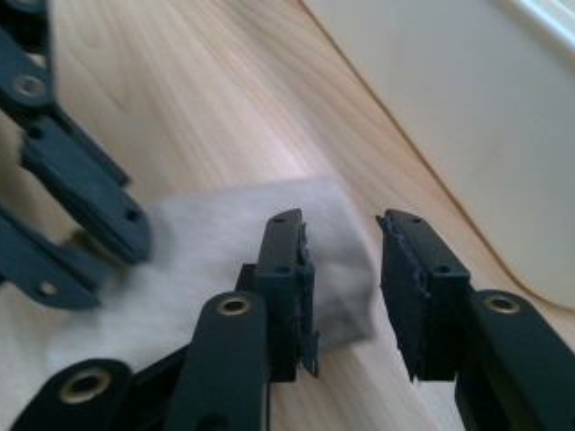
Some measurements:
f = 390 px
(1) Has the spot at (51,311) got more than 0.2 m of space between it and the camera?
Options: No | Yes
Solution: No
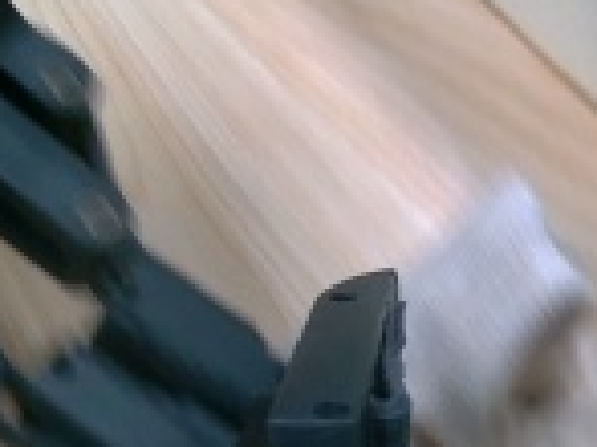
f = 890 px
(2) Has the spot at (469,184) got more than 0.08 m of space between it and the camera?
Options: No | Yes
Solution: Yes
